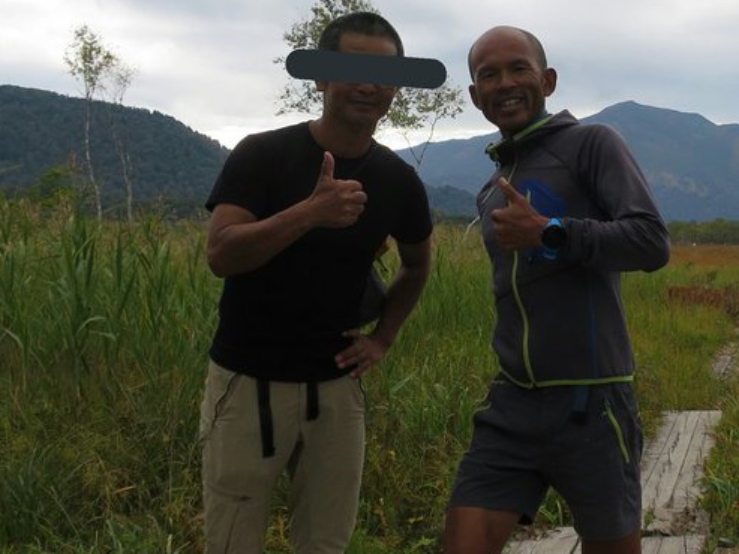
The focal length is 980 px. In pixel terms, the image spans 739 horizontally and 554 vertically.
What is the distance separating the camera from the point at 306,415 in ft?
7.75

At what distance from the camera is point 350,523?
2.44m

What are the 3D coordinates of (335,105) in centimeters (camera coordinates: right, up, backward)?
(-7, 39, -228)

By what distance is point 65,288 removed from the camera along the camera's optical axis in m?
5.04

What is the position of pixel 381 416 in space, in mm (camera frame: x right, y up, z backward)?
(76, -688, -4927)

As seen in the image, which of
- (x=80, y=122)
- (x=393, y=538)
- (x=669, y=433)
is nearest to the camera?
(x=393, y=538)

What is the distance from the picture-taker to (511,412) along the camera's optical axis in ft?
7.27

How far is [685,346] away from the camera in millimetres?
9449

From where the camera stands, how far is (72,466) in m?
4.21

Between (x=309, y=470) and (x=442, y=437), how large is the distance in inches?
98.2

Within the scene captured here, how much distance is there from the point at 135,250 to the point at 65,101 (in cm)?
6521

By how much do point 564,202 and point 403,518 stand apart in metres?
2.54

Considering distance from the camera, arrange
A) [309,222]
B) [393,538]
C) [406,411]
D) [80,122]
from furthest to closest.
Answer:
[80,122] > [406,411] > [393,538] > [309,222]

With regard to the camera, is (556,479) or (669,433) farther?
(669,433)

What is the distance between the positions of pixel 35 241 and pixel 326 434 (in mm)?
3662

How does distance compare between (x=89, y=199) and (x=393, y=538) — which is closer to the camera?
(x=393, y=538)

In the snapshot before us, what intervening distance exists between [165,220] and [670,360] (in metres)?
4.16

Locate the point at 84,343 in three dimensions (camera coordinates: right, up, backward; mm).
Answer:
(-1281, -308, -4922)

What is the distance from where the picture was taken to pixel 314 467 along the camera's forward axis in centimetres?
240

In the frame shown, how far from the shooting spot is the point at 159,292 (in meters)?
5.21

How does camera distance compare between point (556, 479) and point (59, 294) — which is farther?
point (59, 294)

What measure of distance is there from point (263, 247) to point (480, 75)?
0.62 m

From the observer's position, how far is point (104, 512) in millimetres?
4124
